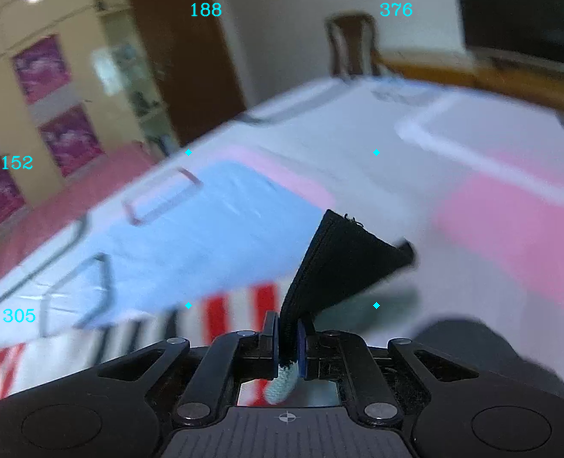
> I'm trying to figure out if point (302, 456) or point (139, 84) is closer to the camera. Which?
point (302, 456)
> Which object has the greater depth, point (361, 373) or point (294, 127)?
point (294, 127)
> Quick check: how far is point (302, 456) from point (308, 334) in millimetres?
54
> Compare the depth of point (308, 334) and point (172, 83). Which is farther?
point (172, 83)
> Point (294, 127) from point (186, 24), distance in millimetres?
2765
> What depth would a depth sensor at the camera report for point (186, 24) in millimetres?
2349
